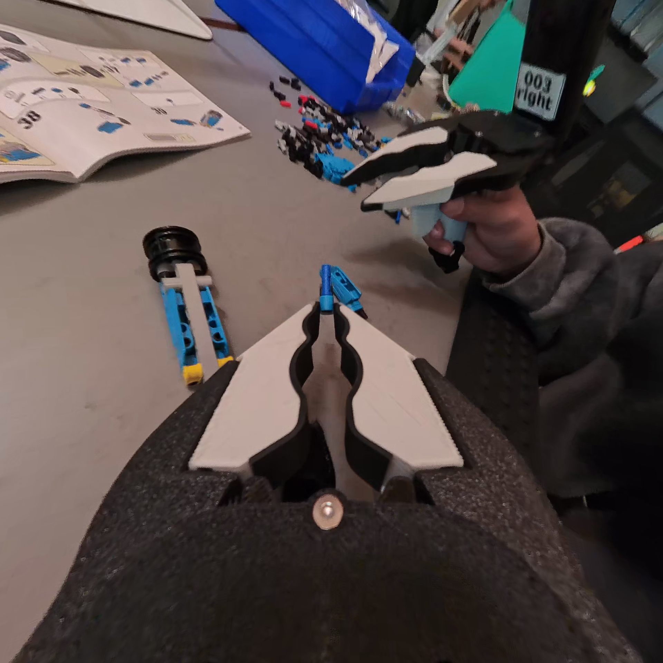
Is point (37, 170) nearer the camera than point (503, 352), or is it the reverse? Point (37, 170)
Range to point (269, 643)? ~3.8 cm
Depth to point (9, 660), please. ~8.6 cm
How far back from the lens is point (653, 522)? ~18.6 cm
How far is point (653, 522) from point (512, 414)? ~9.8 cm
